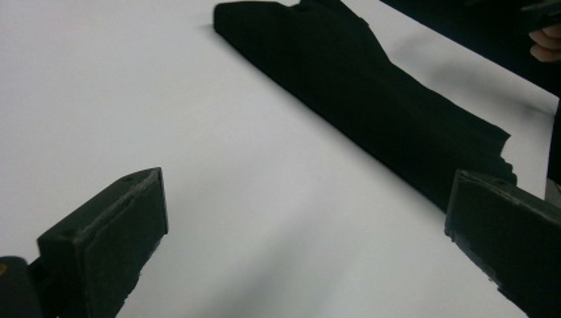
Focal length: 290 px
- In this picture, how far from the camera is the surface at 76,202? Roughly is fine.
- ~169 mm
- In this picture, how far from the camera is the surface at 487,43? Roughly is fine.
- ~513 mm
- In this picture, how far from the camera is the surface at 189,43? Roughly is fine.
- ~301 mm
- In this picture, how far from the camera is the surface at 115,114? Roughly is fine.
- ~217 mm
- In this picture, how far from the camera is the surface at 135,224? Roughly is fine.
- ~72 mm
- In this picture, how far from the camera is the surface at 80,45? Roughly is fine.
- ~256 mm
- Give me the depth of the surface at 140,44. Roughly is fine.
- ~279 mm
- How far does the surface at 140,44 sit from the surface at 487,43? Roughly is fine.
- ~569 mm
